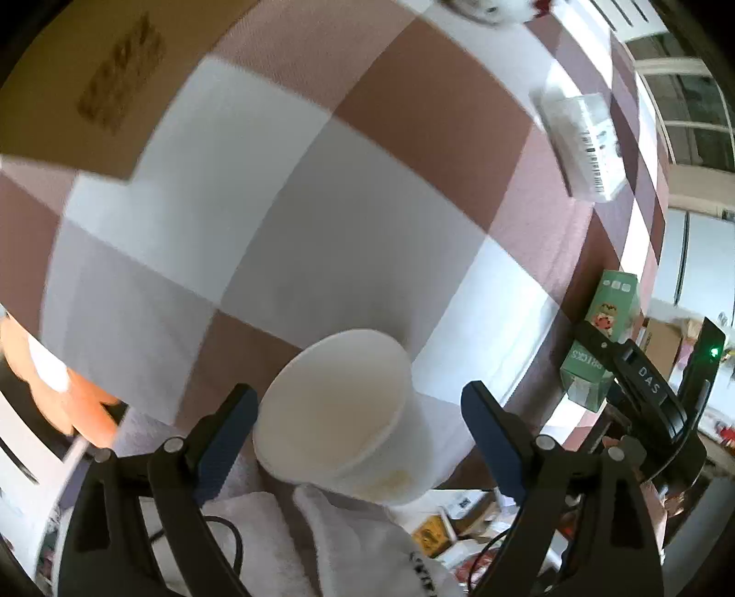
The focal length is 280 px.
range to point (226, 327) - 11 cm
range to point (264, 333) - 11 cm
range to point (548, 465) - 6 cm
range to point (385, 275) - 12 cm
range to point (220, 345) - 11 cm
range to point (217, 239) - 10 cm
